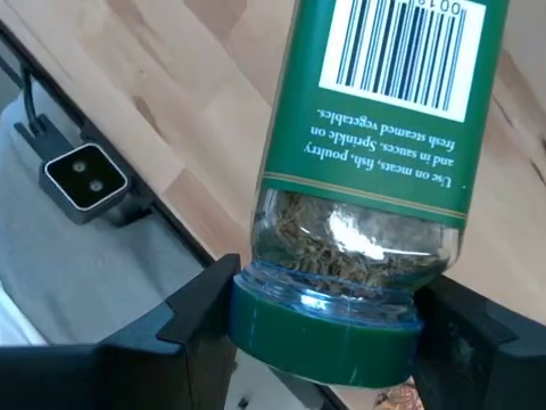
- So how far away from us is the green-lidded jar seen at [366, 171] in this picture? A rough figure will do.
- 7 cm
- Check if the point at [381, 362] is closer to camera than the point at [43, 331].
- yes
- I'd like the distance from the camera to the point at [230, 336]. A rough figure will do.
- 8 cm
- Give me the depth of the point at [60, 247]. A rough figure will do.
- 58 cm
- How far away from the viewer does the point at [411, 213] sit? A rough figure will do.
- 7 cm
